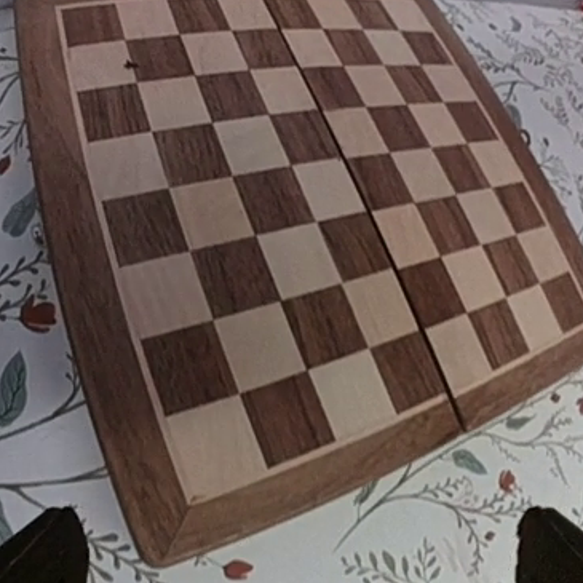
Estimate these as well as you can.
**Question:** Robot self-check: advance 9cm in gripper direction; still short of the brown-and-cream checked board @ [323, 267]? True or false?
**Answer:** True.

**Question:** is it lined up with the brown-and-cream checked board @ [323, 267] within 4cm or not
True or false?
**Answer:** True.

